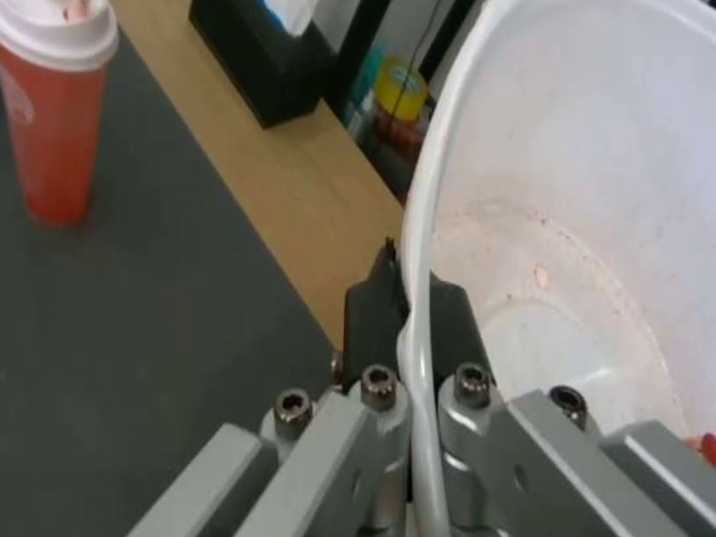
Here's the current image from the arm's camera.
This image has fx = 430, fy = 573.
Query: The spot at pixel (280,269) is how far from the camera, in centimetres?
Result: 56.1 centimetres
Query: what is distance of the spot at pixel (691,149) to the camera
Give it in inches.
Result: 7.2 inches
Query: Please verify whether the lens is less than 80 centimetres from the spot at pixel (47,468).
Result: Yes
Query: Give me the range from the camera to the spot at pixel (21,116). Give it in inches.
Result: 13.8 inches
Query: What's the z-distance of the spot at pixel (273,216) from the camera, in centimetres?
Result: 59.7 centimetres
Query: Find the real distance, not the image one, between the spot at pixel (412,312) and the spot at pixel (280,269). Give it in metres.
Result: 0.466 metres
